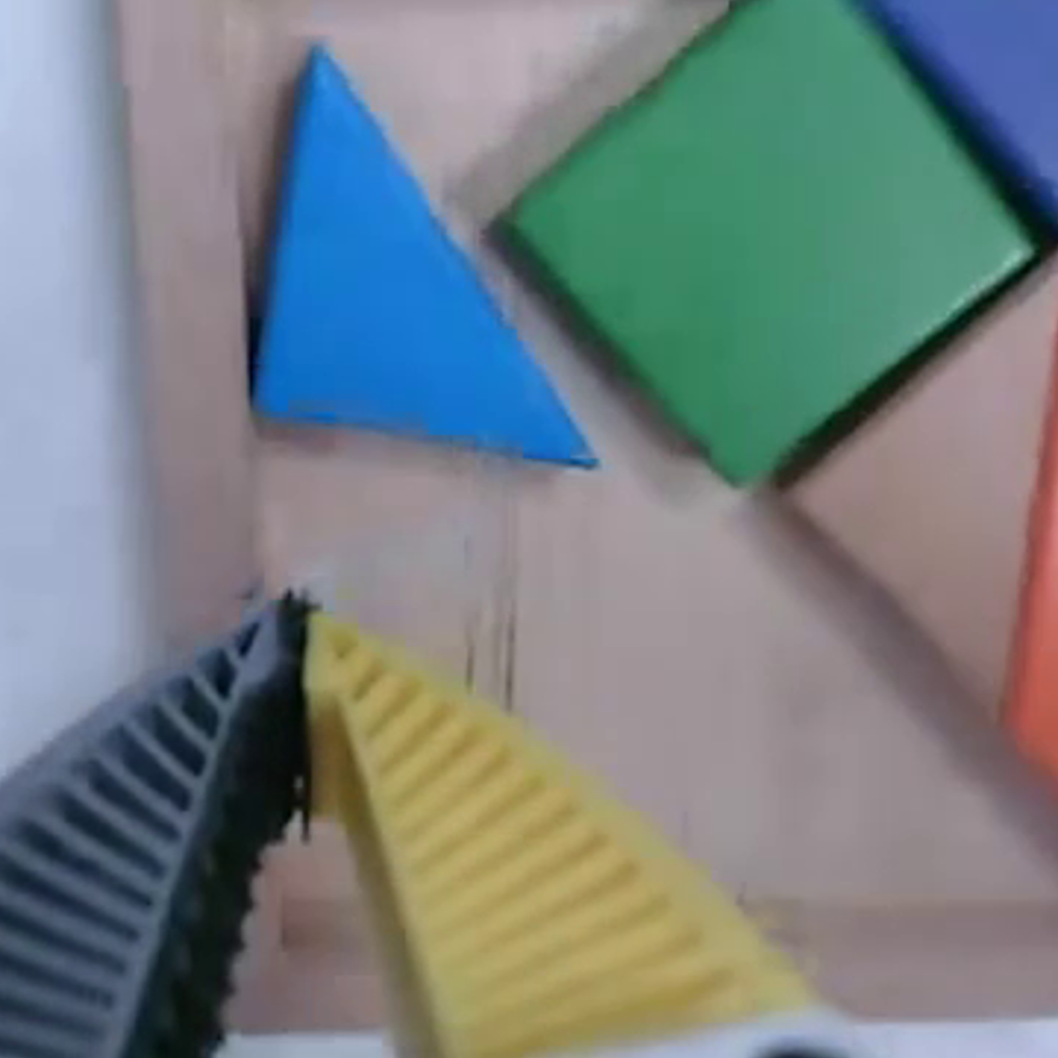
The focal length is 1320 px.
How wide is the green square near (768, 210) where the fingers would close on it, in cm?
3.6 cm.
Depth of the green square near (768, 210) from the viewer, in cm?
12.1 cm.
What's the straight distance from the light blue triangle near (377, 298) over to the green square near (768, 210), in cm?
3.7 cm.
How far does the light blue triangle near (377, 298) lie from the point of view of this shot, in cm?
12.5 cm.
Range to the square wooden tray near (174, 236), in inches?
5.0 in.
